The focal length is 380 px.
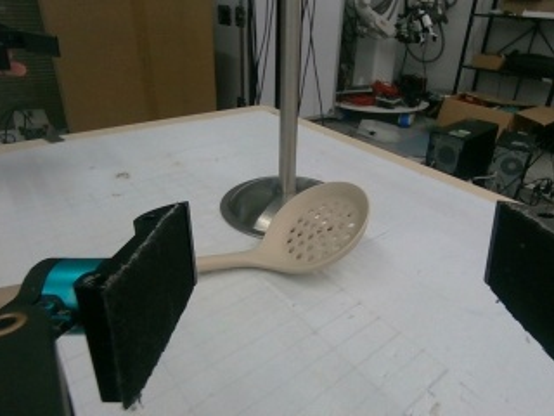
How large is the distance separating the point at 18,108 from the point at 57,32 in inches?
33.02

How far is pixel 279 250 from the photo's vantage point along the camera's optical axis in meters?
0.344

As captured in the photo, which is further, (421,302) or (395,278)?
(395,278)

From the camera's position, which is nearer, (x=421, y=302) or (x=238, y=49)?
(x=421, y=302)

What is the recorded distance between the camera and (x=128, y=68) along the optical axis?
191.0 centimetres

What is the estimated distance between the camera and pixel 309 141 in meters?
0.622

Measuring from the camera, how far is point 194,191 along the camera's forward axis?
0.456 metres

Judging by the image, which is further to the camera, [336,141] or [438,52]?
[438,52]

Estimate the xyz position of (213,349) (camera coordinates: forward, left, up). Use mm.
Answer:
(255, 42, -94)

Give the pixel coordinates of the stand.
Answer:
(279, 195)

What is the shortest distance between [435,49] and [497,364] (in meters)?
3.535

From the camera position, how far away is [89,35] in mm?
1779

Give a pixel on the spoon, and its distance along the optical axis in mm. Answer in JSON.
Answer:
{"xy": [298, 236], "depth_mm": 346}

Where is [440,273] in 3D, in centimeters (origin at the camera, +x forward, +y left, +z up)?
(32.5, -14.5, -5.8)

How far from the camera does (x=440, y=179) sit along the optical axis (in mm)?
505

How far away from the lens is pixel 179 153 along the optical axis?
0.565 metres

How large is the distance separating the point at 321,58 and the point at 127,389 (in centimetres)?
279.0

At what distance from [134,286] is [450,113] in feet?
9.278

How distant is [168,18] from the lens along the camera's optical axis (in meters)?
1.880
